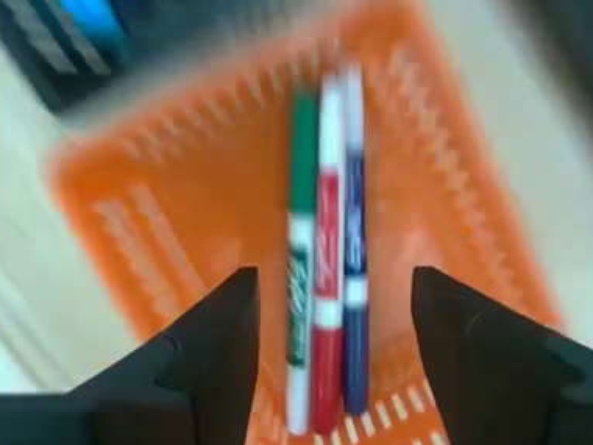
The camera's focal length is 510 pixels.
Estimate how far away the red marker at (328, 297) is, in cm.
19.3
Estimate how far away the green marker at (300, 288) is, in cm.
19.6
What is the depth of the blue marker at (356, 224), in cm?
19.3
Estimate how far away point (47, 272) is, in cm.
20.0
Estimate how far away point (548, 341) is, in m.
0.07
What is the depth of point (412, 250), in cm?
20.0
